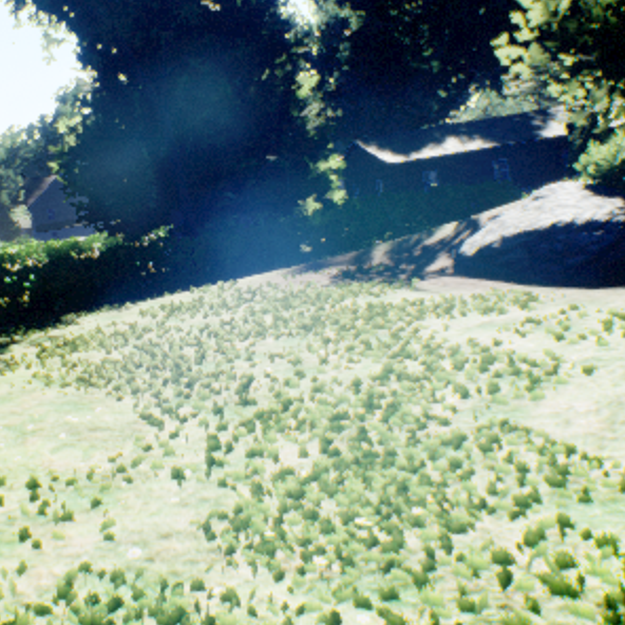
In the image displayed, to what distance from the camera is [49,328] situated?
12974 mm

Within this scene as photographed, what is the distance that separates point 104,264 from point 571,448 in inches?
806

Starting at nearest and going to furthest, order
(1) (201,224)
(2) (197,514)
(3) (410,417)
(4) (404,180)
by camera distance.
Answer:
(2) (197,514) → (3) (410,417) → (1) (201,224) → (4) (404,180)

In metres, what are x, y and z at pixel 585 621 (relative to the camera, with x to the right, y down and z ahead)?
(1.12, 1.30, 3.45)

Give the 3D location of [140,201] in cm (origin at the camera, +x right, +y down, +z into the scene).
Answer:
(-799, -515, 2994)

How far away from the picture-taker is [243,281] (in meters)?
16.9

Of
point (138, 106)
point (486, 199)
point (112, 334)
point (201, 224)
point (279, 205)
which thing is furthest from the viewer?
point (279, 205)

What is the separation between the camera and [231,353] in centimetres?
928

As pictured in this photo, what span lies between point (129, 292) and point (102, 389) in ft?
53.7

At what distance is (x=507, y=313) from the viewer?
959 centimetres

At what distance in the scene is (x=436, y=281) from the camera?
12859 millimetres

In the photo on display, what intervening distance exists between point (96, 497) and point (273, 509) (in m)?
1.33

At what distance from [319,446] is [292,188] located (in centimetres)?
2761

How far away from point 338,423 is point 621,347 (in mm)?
3198

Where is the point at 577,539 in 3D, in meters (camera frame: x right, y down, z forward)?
(1.32, 1.14, 4.10)

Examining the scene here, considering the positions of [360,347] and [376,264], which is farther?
[376,264]

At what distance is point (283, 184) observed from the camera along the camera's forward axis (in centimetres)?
3305

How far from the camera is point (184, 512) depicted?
4785mm

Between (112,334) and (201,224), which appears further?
(201,224)

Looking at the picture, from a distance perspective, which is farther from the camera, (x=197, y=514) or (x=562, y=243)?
(x=562, y=243)

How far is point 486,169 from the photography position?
48.3 meters

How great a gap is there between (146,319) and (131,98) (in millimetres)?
18911

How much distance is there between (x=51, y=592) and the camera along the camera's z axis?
385 centimetres
